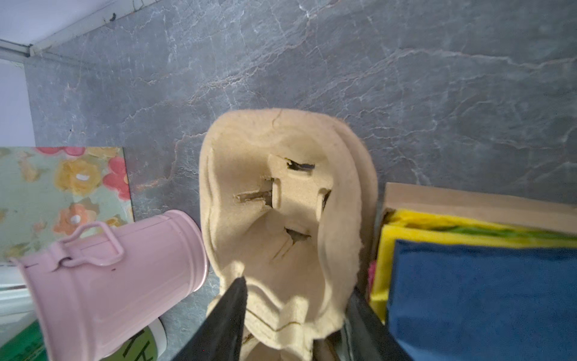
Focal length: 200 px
Toward the tan pulp cup carrier at pixel (289, 191), the pink bucket at pixel (105, 281) must move in the image in this vertical direction: up.
If the robot picked up the pink bucket at pixel (105, 281), it would carry it to the tan pulp cup carrier at pixel (289, 191) by moving it to the right in the frame.
